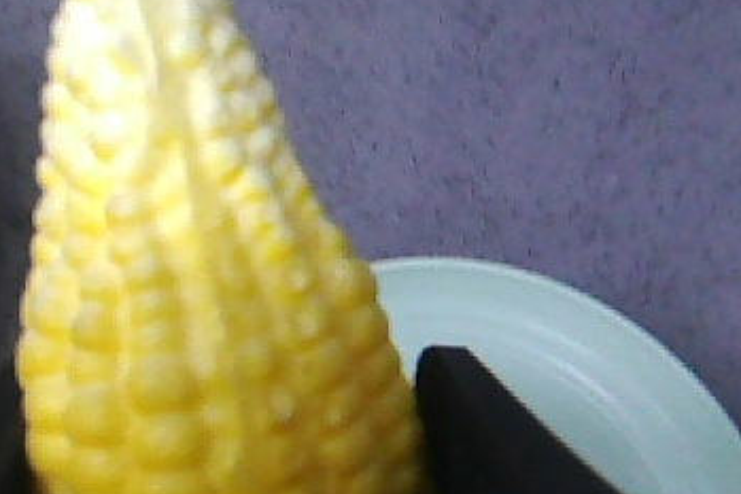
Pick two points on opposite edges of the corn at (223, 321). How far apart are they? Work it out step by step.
Actual size ≈ 3.3 cm
Edge pixels: (21, 337), (379, 309)
Size in pixels = √((379 - 21)² + (337 - 309)²) = 359 px
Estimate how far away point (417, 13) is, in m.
0.433
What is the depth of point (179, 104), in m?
0.094
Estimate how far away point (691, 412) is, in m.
0.325
